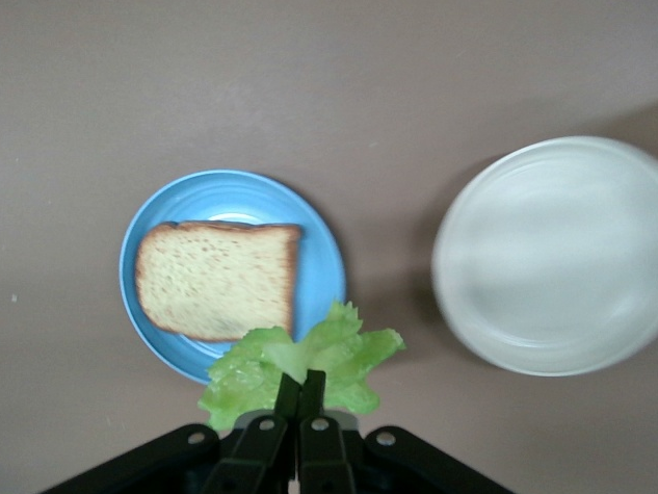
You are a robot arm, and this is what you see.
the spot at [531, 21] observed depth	31.4 cm
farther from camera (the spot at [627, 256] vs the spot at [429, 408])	The spot at [429, 408]
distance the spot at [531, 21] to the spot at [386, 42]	11.5 cm
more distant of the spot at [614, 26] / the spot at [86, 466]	The spot at [86, 466]
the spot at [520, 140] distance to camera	33.2 cm
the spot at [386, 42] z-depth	32.8 cm
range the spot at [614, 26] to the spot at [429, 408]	35.8 cm
